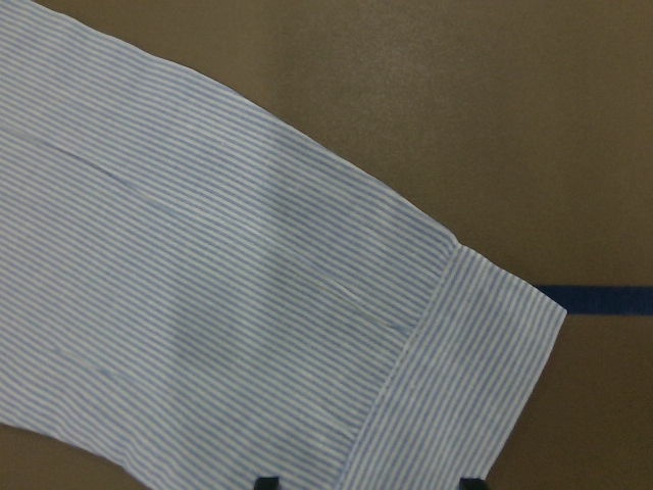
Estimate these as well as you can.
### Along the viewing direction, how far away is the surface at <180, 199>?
180 millimetres

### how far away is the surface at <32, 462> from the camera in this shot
173 millimetres

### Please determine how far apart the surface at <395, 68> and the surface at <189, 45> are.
83 millimetres

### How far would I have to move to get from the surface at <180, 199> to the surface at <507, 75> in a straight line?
131 millimetres

